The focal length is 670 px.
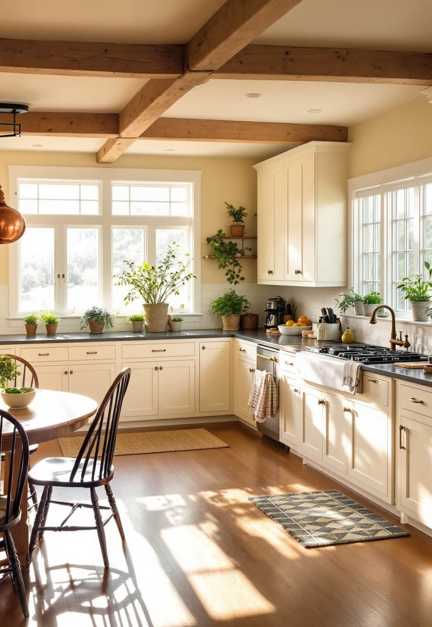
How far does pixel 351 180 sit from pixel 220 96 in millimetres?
1475

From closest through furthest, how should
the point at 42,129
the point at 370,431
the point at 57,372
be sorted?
the point at 370,431 < the point at 42,129 < the point at 57,372

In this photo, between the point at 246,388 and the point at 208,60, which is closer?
the point at 208,60

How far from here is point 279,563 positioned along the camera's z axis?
3406 millimetres

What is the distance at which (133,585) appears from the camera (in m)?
3.17

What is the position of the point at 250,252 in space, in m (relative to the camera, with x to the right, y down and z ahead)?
(0.38, -0.67, 7.28)

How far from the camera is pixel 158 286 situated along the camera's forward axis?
693cm

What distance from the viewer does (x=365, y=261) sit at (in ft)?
18.3

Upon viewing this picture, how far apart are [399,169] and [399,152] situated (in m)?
0.14

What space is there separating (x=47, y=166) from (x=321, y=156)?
2774 millimetres

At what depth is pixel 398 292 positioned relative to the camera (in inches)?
200

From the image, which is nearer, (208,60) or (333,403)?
(208,60)

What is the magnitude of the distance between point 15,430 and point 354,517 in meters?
2.20

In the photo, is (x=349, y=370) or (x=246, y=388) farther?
(x=246, y=388)

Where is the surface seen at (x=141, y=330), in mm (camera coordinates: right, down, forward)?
(-762, 175, 6816)

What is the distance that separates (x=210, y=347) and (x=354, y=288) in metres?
1.63

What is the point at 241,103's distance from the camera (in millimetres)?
4957

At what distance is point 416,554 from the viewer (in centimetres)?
352

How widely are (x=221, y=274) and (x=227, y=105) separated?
249 centimetres

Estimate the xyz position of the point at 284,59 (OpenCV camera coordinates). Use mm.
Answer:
(384, -1419, 3740)

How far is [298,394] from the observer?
5.20m

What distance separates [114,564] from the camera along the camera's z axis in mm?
3408

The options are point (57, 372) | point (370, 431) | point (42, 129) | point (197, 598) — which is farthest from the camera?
point (57, 372)
